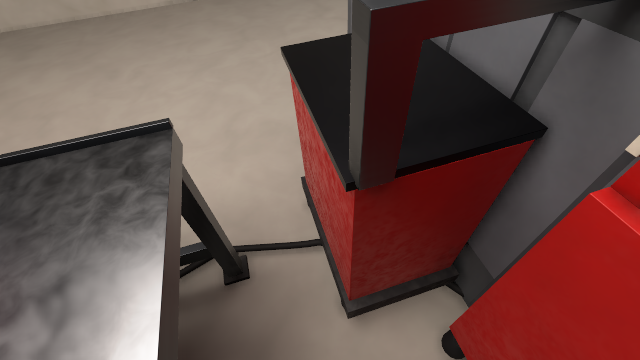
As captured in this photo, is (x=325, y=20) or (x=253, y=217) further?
(x=325, y=20)

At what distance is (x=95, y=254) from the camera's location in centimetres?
56.6

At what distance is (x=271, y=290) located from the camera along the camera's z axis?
4.433 ft

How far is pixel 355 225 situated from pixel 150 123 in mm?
628

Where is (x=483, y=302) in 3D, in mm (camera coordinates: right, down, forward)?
(477, 358, 838)

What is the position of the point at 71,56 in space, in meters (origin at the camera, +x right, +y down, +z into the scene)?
(-2.760, -1.372, 3.186)

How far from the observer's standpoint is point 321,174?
39.50 inches

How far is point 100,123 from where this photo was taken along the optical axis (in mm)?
2318

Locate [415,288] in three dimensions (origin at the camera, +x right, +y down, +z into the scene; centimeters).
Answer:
(39.3, 44.6, 118.0)

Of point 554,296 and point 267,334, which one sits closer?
point 554,296

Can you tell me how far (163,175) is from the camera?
69.7cm

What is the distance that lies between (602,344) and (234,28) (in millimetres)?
3900

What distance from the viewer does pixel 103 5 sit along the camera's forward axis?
3919mm

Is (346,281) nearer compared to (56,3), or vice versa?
(346,281)

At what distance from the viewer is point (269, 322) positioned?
1260mm

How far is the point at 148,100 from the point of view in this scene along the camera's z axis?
2.499m

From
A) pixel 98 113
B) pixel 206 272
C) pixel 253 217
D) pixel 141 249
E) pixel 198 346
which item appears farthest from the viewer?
pixel 98 113

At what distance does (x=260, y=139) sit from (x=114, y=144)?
4.277 ft

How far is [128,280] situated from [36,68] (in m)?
3.906

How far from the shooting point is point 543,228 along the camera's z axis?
0.757m

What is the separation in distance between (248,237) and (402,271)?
0.835m

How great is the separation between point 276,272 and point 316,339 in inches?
14.04

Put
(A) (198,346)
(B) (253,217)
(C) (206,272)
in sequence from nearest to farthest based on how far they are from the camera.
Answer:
(A) (198,346) → (C) (206,272) → (B) (253,217)
